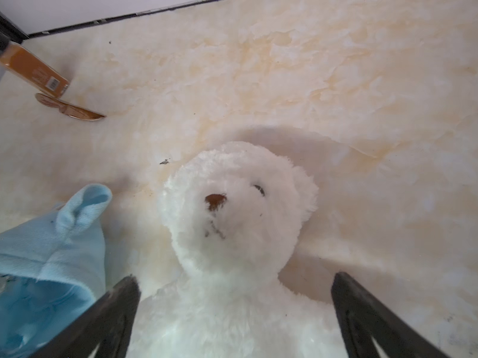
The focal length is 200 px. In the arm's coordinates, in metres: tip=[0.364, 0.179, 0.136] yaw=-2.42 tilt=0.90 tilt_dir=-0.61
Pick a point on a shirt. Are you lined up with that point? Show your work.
Shirt: at (33, 248)
Spot straight below the gripper: (267, 271)
Error right in the picture ≈ -0.208 m
Error up in the picture ≈ 0.021 m
Picture right, in the arm's axes = (cos(yaw), sin(yaw)) = (cos(-2.42), sin(-2.42)) = (-0.751, -0.661)
Picture up, in the arm's axes = (-sin(yaw), cos(yaw)) = (0.661, -0.751)
Move = error right × picture right + error up × picture up = -0.208 × (-0.751, -0.661) + 0.021 × (0.661, -0.751) = (0.170, 0.122) m
Goal = tip + move = (0.364, 0.179) + (0.170, 0.122) = (0.534, 0.301) m
Length of the move = √(0.170² + 0.122²) = 0.209 m
Lined up (within 0.02 m)? 0.209 ≥ 0.02, so no
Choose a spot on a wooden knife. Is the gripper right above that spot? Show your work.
Wooden knife: at (71, 109)
Spot straight below the gripper: (267, 271)
Error right in the picture ≈ -0.339 m
Error up in the picture ≈ 0.253 m
Picture right, in the arm's axes = (cos(yaw), sin(yaw)) = (cos(-2.42), sin(-2.42)) = (-0.751, -0.661)
Picture up, in the arm's axes = (-sin(yaw), cos(yaw)) = (0.661, -0.751)
Move = error right × picture right + error up × picture up = -0.339 × (-0.751, -0.661) + 0.253 × (0.661, -0.751) = (0.422, 0.034) m
Goal = tip + move = (0.364, 0.179) + (0.422, 0.034) = (0.786, 0.213) m
Length of the move = √(0.422² + 0.034²) = 0.423 m
Lined up (within 0.02 m)? 0.423 ≥ 0.02, so no
